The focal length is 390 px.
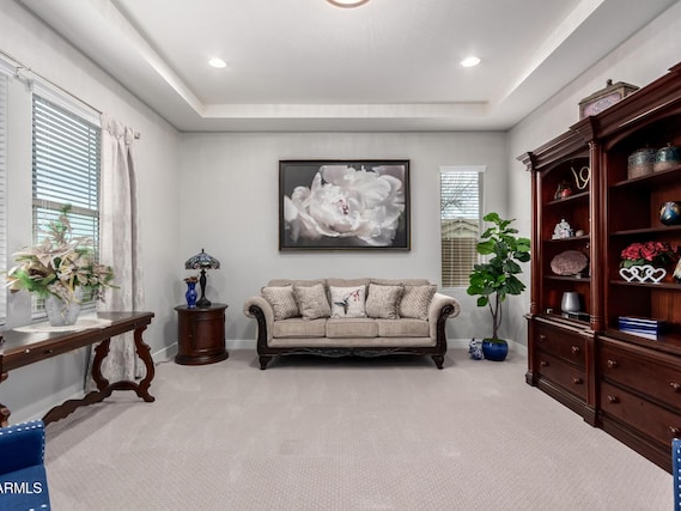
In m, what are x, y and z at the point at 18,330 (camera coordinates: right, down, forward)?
(-2.04, 0.48, 2.44)

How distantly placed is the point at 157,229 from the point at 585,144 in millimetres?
4354

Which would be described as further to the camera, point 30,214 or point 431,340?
point 431,340

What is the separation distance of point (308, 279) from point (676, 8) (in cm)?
420

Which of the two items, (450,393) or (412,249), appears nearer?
(450,393)

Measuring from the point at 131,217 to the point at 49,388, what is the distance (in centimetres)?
159

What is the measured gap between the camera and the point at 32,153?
2.77 metres

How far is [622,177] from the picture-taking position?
2.76 metres

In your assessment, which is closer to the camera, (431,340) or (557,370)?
(557,370)

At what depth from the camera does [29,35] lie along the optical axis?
2702mm

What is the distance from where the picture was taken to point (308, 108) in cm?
465

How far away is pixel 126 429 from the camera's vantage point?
104 inches

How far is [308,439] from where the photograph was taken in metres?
2.50

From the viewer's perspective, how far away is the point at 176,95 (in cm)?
398

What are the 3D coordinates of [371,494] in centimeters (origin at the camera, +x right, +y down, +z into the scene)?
(15, 118, 190)

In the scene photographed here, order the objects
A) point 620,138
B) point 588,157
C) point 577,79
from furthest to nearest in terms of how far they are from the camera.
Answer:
point 577,79 → point 588,157 → point 620,138

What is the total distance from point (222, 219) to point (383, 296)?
2.40m

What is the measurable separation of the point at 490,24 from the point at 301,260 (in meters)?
3.32

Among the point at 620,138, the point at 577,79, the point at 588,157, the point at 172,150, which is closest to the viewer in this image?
the point at 620,138

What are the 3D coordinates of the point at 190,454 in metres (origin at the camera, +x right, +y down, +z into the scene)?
(-0.90, 1.19, 2.31)

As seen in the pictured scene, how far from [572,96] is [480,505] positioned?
146 inches

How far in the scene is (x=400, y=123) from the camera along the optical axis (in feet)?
15.9

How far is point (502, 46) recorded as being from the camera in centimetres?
338
